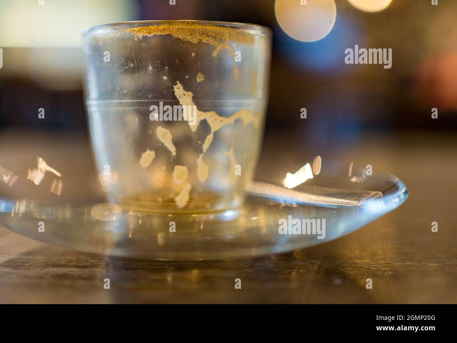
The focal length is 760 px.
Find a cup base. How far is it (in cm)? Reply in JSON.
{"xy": [179, 205], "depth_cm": 24.2}
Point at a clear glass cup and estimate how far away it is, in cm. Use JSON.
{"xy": [177, 111], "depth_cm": 23.8}
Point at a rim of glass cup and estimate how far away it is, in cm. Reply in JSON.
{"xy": [171, 23], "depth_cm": 23.4}
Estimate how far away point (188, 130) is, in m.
0.240
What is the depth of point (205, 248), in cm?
18.4
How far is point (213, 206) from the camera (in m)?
0.246
